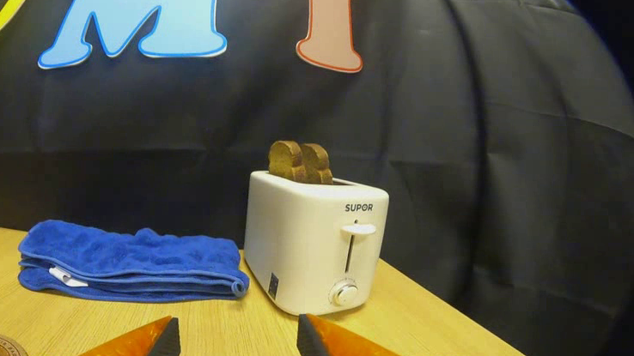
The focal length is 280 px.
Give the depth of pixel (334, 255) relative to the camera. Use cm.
26.7 cm, roughly.

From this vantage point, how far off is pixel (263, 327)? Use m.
Looks like 0.237 m.

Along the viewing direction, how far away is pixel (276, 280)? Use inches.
Its depth is about 11.1 in.

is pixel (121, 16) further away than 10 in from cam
Yep

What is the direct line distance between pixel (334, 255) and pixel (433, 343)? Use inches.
About 6.5 in, straight-line.

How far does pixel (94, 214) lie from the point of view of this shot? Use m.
That's 0.336 m.

